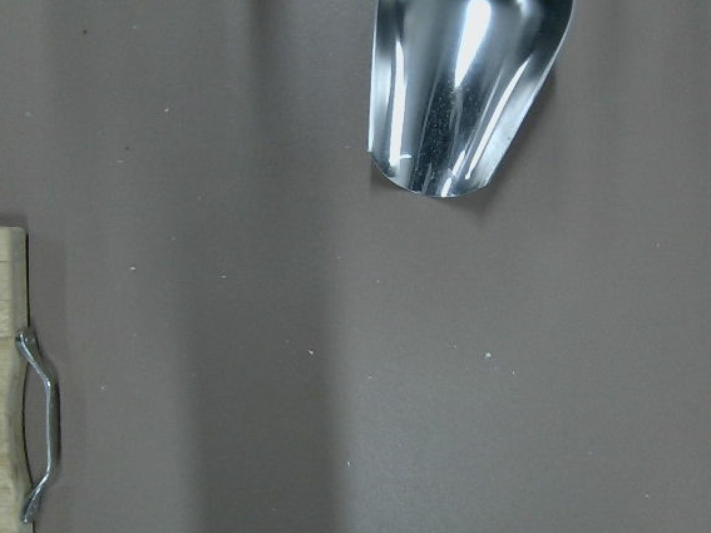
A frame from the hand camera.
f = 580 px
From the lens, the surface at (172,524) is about 0.35 m away.
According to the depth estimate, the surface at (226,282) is 0.34 m from the camera.
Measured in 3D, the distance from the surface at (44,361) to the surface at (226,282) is 0.12 m.
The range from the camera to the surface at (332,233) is 0.33 m.
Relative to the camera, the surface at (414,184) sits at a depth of 0.31 m.
